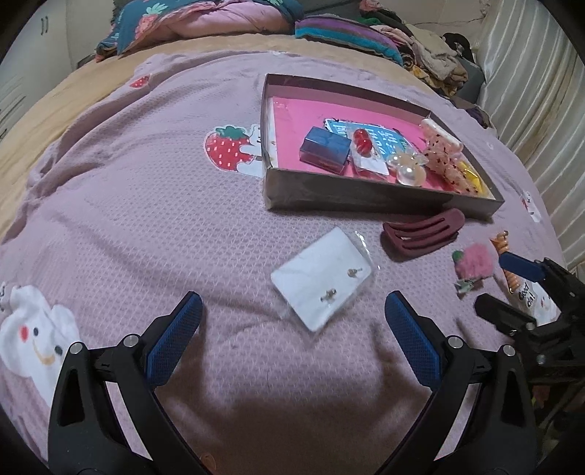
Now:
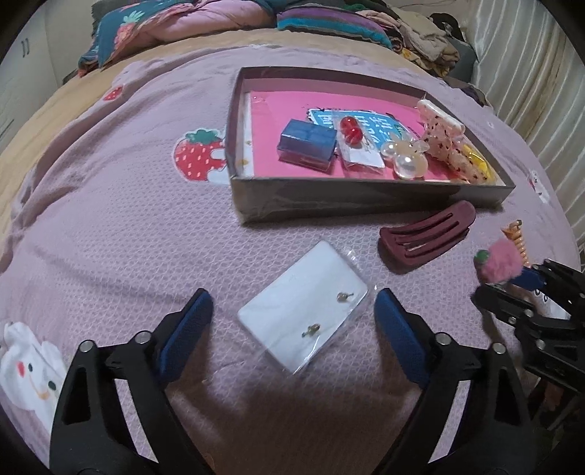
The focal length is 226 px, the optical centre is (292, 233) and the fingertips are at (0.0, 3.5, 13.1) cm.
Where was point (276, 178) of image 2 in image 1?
[304, 172]
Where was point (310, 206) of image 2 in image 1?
[328, 199]
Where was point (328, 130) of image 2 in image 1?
[344, 139]
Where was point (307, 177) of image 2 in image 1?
[329, 175]
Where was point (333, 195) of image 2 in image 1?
[347, 192]
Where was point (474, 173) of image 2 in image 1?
[467, 186]
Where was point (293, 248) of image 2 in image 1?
[311, 232]
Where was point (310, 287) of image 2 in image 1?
[327, 261]
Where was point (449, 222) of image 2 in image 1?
[441, 225]
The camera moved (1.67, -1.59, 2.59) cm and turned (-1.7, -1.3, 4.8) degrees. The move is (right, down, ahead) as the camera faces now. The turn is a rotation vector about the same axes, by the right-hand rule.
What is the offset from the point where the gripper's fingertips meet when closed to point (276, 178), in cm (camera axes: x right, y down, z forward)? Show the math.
Same point in image 1: (304, 172)
Lens distortion: small
Corrected for the turn = (304, 172) rotated by (1.7, 1.3, -4.8) degrees = (304, 164)
Parallax in x = 304 − 276 = 28 px
Pixels from centre = 304 − 292 = 12 px
Depth = (focal length × move right − pixels from centre × move ahead) ÷ parallax = (226 × 1.67 − 12 × 2.59) ÷ 28 = (377.42 − 31.08) ÷ 28 = 346.34 ÷ 28 = 12.4 cm
Right of the camera = (x − centre x) × depth ÷ focal length = (276 − 292) × 12.4 ÷ 226 = -0.9 cm
Down from the camera = (y − centre y) × depth ÷ focal length = (178 − 233) × 12.4 ÷ 226 = -3.0 cm
Offset = (right, down, depth) − fingertips = (-0.9, -3.0, 12.4) − (0.0, 3.5, 13.1) = (-0.9, -6.5, -0.7) cm
Would closing now pinch that exact spot? no
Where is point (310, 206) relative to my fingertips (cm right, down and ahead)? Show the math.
Same point in image 1: (328, 199)
Lens distortion: small
Corrected for the turn = (328, 199) rotated by (1.7, 1.3, -4.8) degrees = (330, 189)
Parallax in x = 330 − 310 = 20 px
Pixels from centre = 330 − 292 = 38 px
Depth = (focal length × move right − pixels from centre × move ahead) ÷ parallax = (226 × 1.67 − 38 × 2.59) ÷ 20 = (377.42 − 98.42) ÷ 20 = 279 ÷ 20 = 13.9 cm
Right of the camera = (x − centre x) × depth ÷ focal length = (310 − 292) × 13.9 ÷ 226 = 1.1 cm
Down from the camera = (y − centre y) × depth ÷ focal length = (206 − 233) × 13.9 ÷ 226 = -1.7 cm
Offset = (right, down, depth) − fingertips = (1.1, -1.7, 13.9) − (0.0, 3.5, 13.1) = (1.1, -5.2, 0.8) cm
Would closing now pinch that exact spot? no
